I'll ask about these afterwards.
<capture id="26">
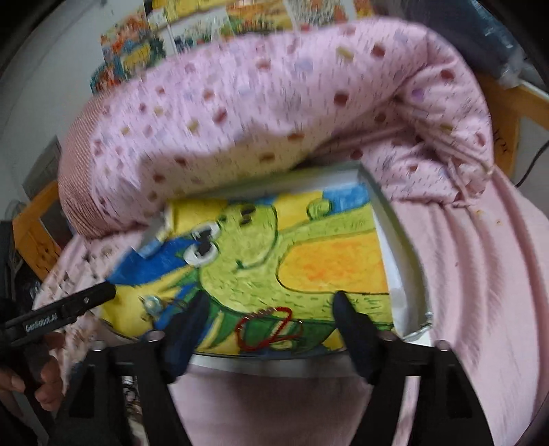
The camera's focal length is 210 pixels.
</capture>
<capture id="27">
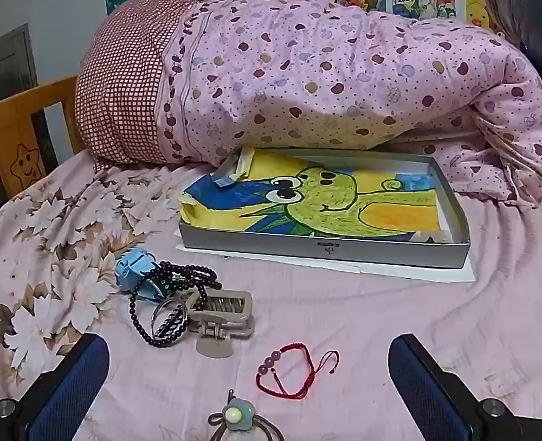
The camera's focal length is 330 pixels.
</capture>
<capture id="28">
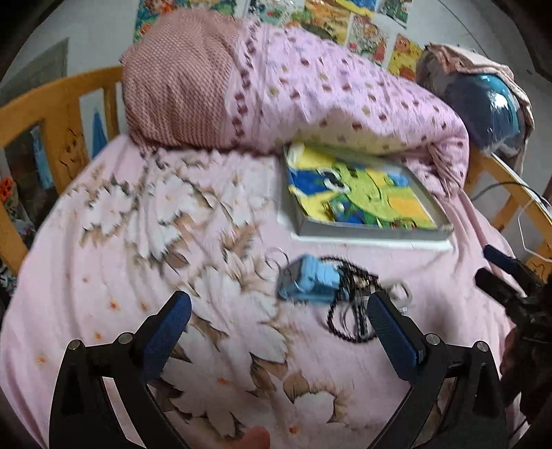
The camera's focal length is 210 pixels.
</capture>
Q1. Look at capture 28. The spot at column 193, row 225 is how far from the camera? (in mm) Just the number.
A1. 267

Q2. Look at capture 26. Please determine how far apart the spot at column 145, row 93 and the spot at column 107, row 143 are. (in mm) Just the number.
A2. 117

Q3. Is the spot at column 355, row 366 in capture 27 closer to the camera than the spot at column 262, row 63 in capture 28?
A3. Yes

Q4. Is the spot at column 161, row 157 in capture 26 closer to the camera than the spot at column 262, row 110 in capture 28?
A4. Yes

